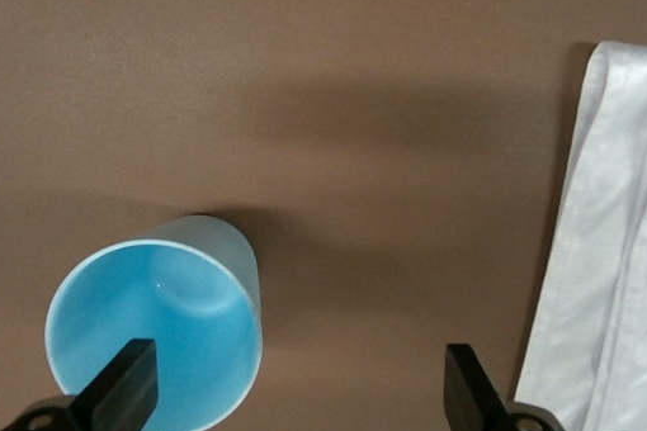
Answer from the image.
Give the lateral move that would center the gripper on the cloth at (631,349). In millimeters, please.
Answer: Measured sideways from the fingers, the position of the cloth at (631,349) is 177 millimeters to the right.
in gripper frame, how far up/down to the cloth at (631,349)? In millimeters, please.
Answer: The up/down move of the end effector in its own frame that lines it up with the cloth at (631,349) is 42 millimeters down.
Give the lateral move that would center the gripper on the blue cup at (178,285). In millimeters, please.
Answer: Measured sideways from the fingers, the position of the blue cup at (178,285) is 70 millimeters to the left.
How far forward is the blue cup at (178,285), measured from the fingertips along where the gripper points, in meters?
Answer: Looking down the gripper's axis, the fingertips are behind the blue cup at (178,285) by 0.091 meters.
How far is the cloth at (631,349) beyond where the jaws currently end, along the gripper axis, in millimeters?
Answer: The approach depth from the fingertips to the cloth at (631,349) is about 105 millimeters.
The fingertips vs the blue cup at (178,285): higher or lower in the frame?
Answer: The fingertips are lower in the frame.
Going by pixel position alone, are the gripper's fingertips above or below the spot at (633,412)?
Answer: The gripper's fingertips appear above the spot at (633,412) in the frame.
